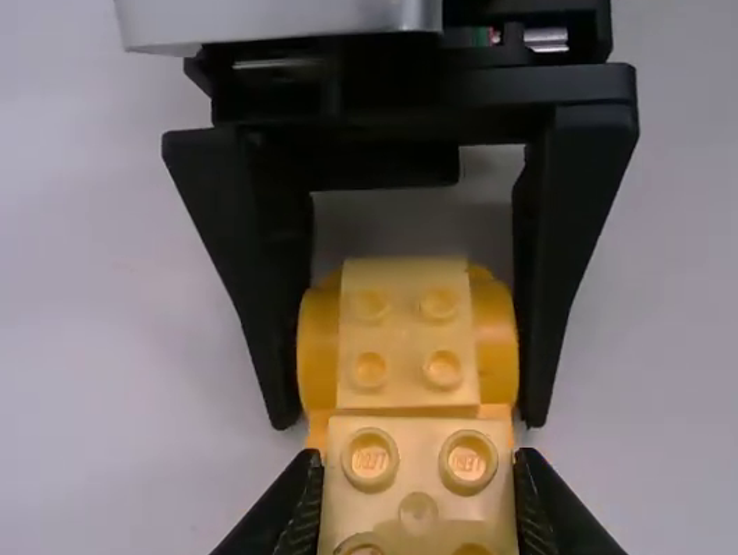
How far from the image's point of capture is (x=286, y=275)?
14.3 centimetres

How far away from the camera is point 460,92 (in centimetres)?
11.8

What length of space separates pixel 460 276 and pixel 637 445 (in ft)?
0.235

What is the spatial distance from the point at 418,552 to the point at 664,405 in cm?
10.4

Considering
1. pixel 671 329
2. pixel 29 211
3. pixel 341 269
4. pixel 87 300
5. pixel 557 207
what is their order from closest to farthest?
pixel 557 207
pixel 341 269
pixel 671 329
pixel 87 300
pixel 29 211

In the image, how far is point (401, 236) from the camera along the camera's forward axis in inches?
7.46

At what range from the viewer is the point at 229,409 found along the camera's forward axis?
0.162 meters

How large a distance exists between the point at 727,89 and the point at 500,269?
13.3 centimetres

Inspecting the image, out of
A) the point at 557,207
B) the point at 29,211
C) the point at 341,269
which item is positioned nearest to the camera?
the point at 557,207

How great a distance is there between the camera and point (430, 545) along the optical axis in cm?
8.3

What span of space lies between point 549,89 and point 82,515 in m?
0.160

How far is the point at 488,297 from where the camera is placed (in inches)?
5.37

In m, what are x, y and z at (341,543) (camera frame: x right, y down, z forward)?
(-0.004, 0.041, 0.084)

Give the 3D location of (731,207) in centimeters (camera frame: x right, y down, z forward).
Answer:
(13.0, -2.5, 18.5)

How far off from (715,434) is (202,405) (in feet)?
0.487

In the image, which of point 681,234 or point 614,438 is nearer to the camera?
point 614,438

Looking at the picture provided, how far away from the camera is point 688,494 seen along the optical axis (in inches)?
5.46

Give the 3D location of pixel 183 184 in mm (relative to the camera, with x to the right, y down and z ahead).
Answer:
(-43, -21, 130)

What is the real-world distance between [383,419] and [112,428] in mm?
104

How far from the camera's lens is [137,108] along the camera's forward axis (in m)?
0.233

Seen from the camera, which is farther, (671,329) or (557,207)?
(671,329)

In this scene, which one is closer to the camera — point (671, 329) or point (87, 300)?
point (671, 329)

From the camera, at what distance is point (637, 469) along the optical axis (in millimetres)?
143
